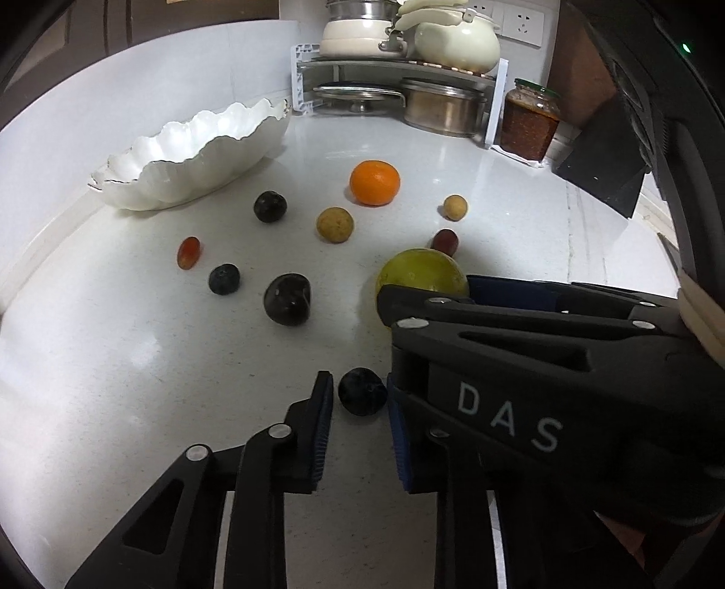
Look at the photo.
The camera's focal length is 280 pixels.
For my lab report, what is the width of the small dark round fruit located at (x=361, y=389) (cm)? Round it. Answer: About 2cm, judging by the image.
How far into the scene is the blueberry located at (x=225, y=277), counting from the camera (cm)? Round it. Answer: It's 16cm away.
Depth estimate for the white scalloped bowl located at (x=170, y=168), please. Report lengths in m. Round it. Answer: 0.18m, roughly.
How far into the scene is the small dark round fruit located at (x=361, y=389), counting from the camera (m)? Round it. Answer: Around 0.11m.
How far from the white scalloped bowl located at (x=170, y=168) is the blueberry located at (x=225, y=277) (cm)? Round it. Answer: ~13cm
